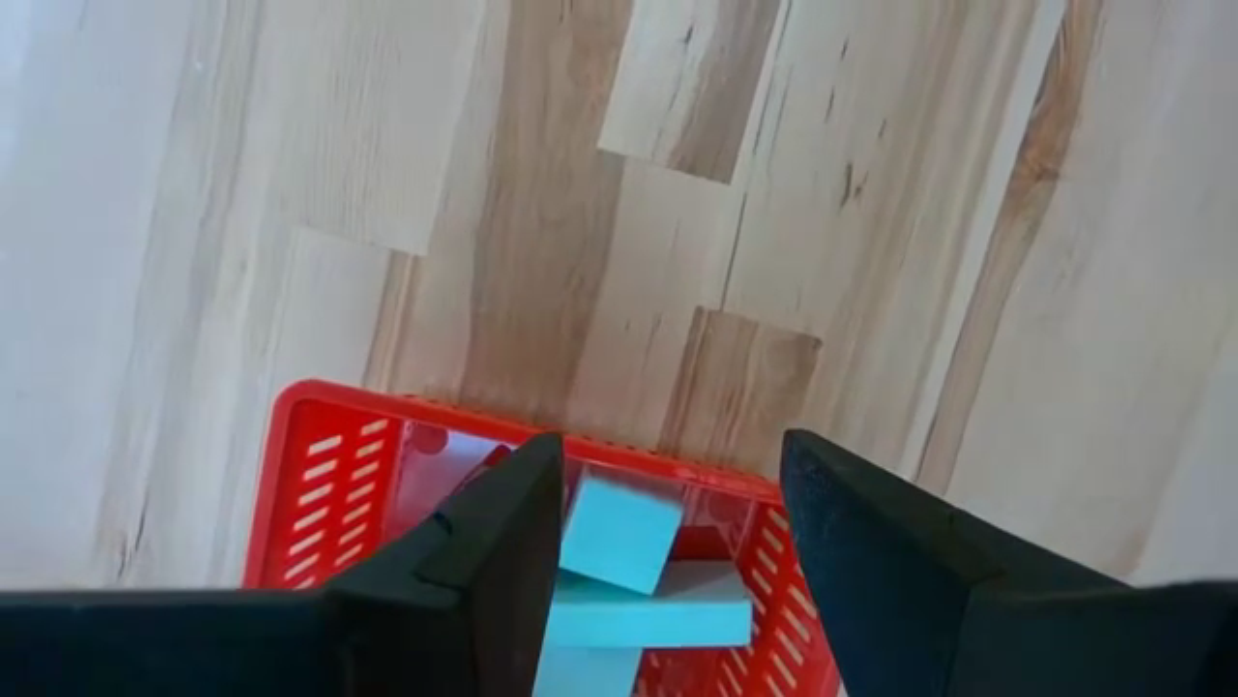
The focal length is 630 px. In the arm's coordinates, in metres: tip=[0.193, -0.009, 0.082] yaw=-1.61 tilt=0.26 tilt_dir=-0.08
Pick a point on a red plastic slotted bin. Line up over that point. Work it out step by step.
Red plastic slotted bin: pixel (318, 492)
Spot straight below the gripper: (651, 385)
Offset right in the picture ≈ -0.092 m
Offset up in the picture ≈ -0.023 m
Picture right, in the arm's axes = (cos(yaw), sin(yaw)) = (cos(-1.61), sin(-1.61)) = (-0.039, -0.999)
Picture up, in the arm's axes = (-sin(yaw), cos(yaw)) = (0.999, -0.039)
Move = offset right · picture right + offset up · picture up = -0.092 · (-0.039, -0.999) + (-0.023) · (0.999, -0.039) = (-0.019, 0.093) m
New position = tip + move = (0.193, -0.009) + (-0.019, 0.093) = (0.174, 0.084) m
Distance to move = √((-0.019)² + 0.093²) = 0.095 m
Lined up before moving (within 0.02 m)? 0.095 ≥ 0.02, so no
